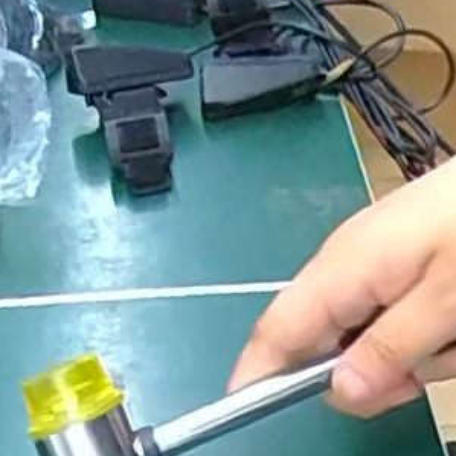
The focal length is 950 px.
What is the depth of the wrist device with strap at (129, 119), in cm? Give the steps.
Edge pixels: (129, 45), (129, 192)
Real size ≈ 8.4 cm
Size in pixels = 192 - 45 = 147 px
Distance = focal length · real size / size in pixels = 950 · 8.4 / 147 = 54.3 cm
